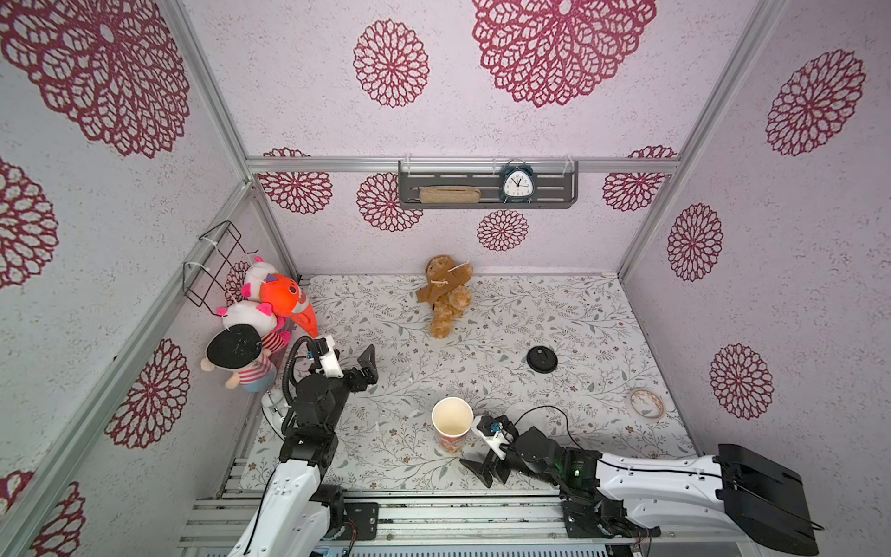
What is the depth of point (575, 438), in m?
0.874
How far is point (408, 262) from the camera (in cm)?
124.4
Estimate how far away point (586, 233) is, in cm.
116.2
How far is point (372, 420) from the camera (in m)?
0.902
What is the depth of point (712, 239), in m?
0.877
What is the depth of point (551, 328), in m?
1.095
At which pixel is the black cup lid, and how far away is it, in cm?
(541, 359), 100.7 cm
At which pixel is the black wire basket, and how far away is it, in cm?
(205, 279), 76.8 cm
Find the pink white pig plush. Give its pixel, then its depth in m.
(249, 310), 0.858 m
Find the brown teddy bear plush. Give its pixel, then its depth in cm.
(446, 287), 109.1 cm
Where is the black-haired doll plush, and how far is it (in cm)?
(241, 349), 78.4 cm
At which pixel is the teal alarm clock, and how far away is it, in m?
(518, 184), 0.916 m
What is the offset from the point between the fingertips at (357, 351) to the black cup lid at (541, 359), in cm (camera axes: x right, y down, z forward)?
48.8, 4.9, 20.1
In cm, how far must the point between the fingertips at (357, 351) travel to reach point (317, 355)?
15.3
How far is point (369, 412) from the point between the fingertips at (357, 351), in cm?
20.9
